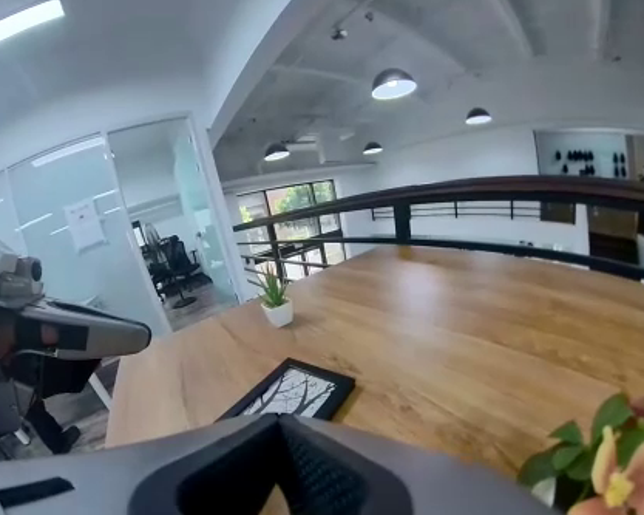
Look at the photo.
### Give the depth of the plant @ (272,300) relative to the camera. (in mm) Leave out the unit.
442

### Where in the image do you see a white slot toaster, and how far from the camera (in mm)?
Not visible

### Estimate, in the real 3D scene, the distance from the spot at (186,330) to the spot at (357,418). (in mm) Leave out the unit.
470

